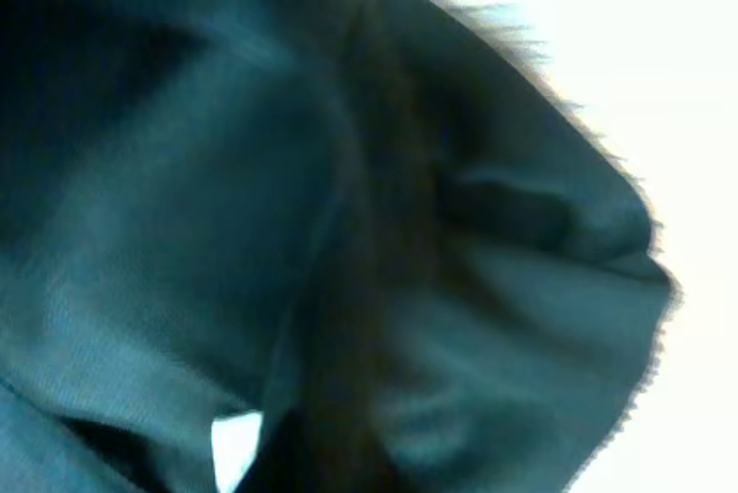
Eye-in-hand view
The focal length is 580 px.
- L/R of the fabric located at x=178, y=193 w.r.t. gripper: left
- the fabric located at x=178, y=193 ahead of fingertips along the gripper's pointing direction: 6 cm
